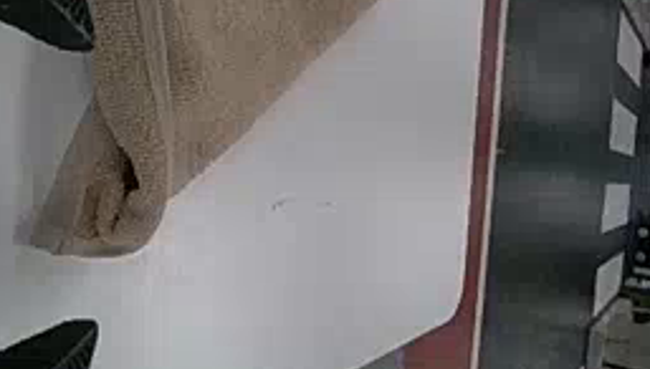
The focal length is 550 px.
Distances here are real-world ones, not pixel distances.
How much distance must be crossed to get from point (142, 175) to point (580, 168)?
205.53 inches

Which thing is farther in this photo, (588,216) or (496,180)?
(588,216)

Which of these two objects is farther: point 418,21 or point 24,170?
point 418,21

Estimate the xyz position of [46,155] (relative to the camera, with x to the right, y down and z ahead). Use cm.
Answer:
(-11.8, -1.2, 22.8)

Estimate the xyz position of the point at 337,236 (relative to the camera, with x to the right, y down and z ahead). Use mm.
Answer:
(9, 38, 404)

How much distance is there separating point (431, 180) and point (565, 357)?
5128 millimetres

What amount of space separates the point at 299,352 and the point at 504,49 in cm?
303.1

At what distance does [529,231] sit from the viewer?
379.1 centimetres

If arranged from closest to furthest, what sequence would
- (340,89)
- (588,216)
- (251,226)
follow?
(251,226)
(340,89)
(588,216)

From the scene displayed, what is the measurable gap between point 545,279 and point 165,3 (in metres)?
4.362

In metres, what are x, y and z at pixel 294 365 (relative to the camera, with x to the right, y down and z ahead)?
(-0.021, 0.124, 0.375)

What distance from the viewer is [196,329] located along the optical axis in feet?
0.989

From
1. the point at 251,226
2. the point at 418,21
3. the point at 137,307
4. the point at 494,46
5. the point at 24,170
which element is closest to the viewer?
the point at 24,170

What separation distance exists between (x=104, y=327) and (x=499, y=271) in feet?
10.846

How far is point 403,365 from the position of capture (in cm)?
246.7

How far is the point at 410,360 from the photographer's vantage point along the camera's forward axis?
98.92 inches

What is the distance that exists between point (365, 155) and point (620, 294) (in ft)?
26.853

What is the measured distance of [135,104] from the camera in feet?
0.761

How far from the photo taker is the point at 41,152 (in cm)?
22.7

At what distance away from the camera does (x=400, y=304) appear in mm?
492

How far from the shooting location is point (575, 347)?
527.1cm

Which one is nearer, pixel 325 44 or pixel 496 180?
pixel 325 44

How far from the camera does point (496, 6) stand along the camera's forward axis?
2.919 m
